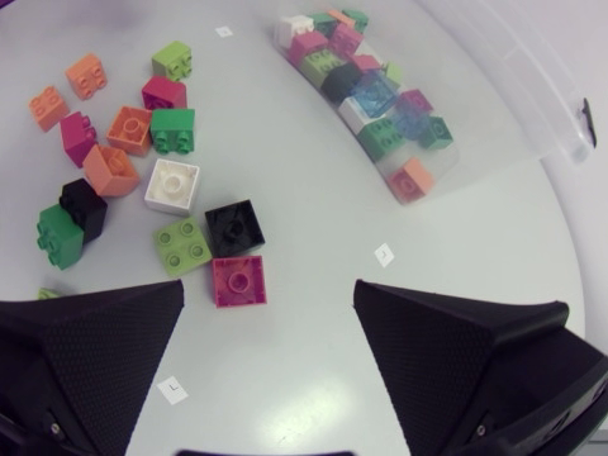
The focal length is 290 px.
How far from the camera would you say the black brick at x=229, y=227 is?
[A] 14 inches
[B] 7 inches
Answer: [B]
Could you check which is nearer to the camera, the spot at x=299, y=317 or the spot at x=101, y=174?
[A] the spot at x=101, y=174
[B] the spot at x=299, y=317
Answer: [A]
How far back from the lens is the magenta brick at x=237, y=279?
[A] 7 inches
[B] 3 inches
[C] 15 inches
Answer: [A]
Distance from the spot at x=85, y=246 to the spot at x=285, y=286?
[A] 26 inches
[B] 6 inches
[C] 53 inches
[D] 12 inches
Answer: [B]
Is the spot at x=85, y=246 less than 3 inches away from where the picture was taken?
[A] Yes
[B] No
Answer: [B]
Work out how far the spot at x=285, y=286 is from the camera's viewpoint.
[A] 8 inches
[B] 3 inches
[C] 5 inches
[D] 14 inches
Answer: [A]
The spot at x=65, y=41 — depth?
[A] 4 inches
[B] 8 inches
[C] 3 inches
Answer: [B]
